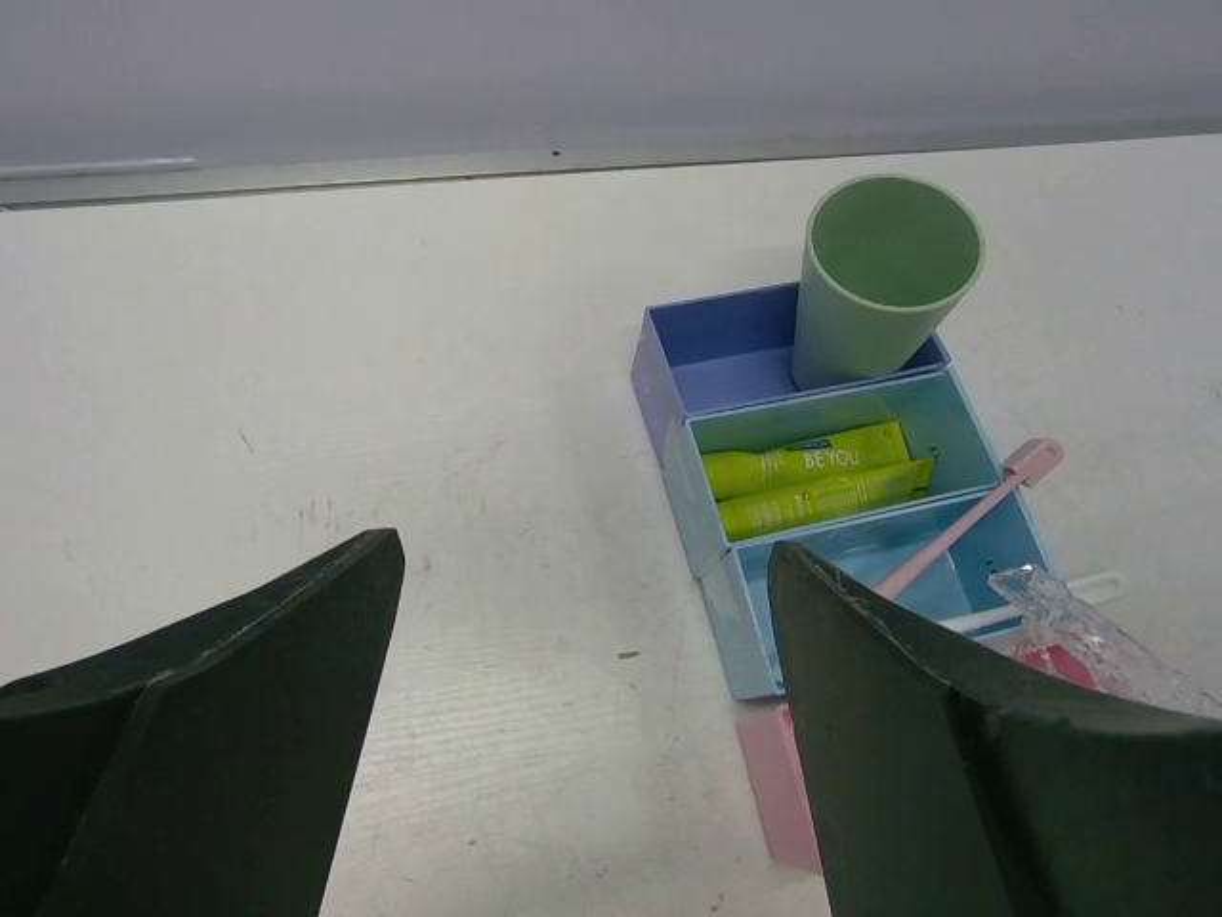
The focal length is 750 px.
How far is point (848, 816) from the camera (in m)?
0.098
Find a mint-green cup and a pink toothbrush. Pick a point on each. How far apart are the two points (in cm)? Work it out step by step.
Mint-green cup: at (892, 256), depth ≈ 42.4 cm
Pink toothbrush: at (1037, 457), depth ≈ 39.5 cm
Offset in the image plane ≈ 13.2 cm
Depth offset = 42.4 − 39.5 = 2.9 cm
Straight-line distance = √(offset in the image plane² + depth offset²) = √(13.2² + 2.9²) = 13.5 cm
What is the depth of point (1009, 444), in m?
0.509
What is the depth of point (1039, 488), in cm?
49.7
